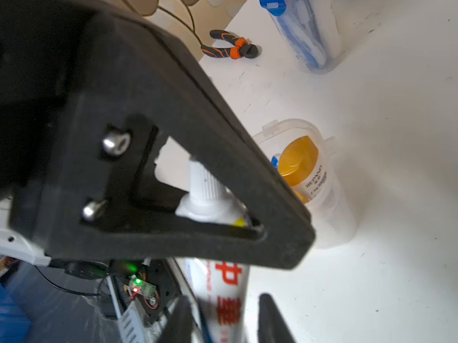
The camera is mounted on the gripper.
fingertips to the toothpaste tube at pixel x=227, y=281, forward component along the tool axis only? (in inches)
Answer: 0.2 inches
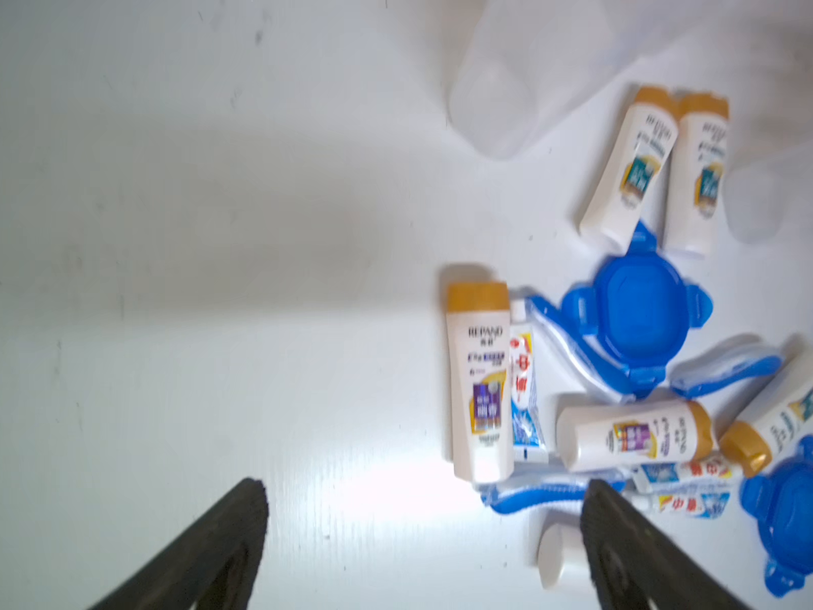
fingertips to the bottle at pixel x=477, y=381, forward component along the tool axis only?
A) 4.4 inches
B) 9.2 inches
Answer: A)
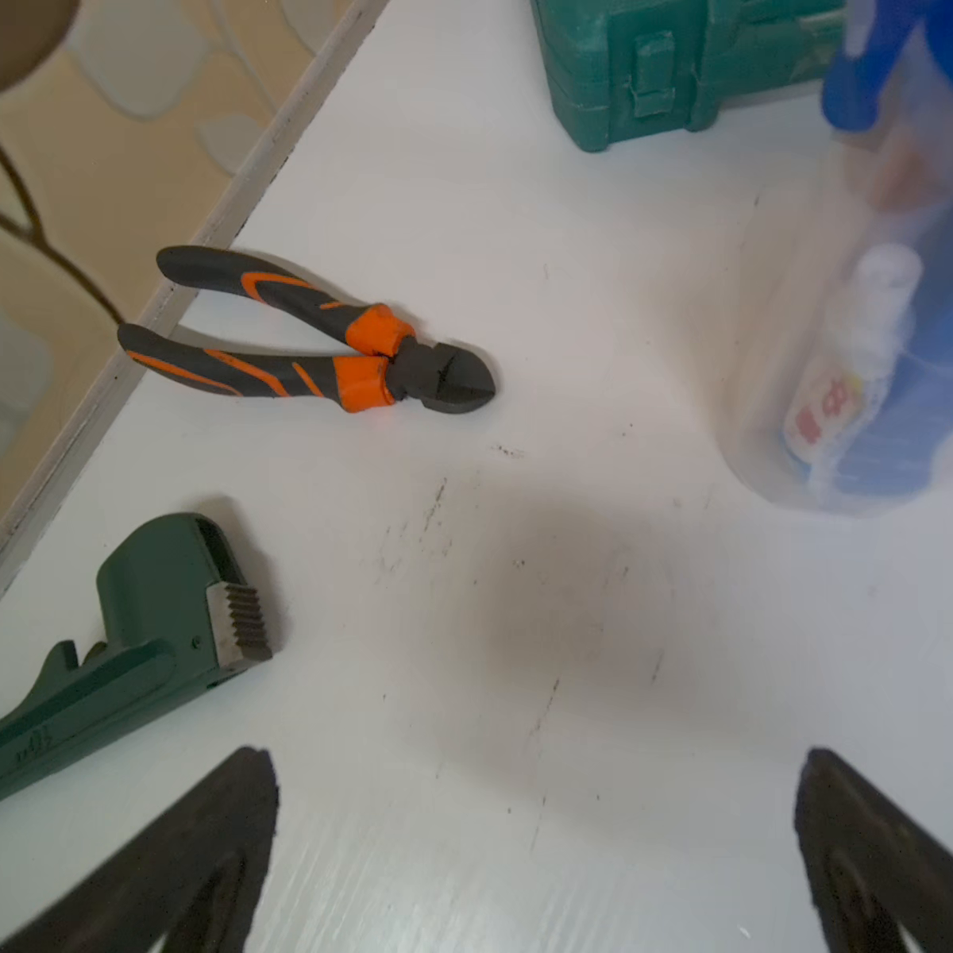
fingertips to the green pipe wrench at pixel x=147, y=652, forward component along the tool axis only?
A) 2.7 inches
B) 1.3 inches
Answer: A)
